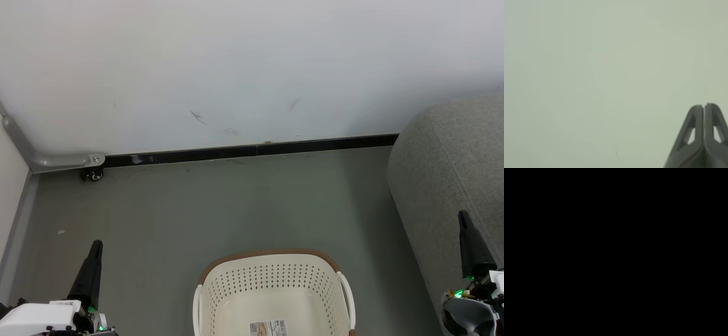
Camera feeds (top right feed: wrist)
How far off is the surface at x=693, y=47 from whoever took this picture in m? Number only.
0.702
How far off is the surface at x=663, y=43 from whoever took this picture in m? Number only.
0.725
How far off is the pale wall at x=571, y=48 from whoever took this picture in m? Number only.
0.818
